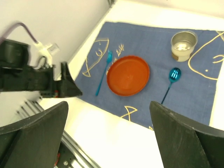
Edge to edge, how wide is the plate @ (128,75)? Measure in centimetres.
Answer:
Just about 17.5cm.
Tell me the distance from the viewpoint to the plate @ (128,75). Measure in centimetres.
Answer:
Close to 55.4cm.
